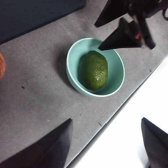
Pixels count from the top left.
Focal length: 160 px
Horizontally, the avocado near (94, 69) is offset from the gripper to the left.
From the viewpoint of this photo, the avocado near (94, 69) is 11.9 in away.
